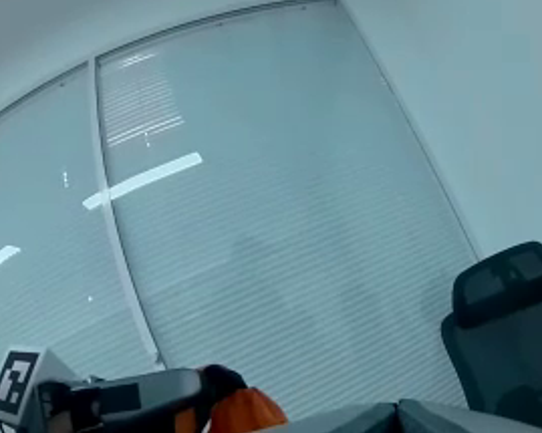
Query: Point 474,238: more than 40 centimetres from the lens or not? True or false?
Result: True.
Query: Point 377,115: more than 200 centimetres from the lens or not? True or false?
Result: False.
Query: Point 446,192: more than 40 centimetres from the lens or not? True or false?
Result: True.
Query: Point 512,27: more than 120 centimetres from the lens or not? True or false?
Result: False.
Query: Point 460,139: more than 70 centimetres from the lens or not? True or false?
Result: True.
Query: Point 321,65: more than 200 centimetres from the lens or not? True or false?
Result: False.
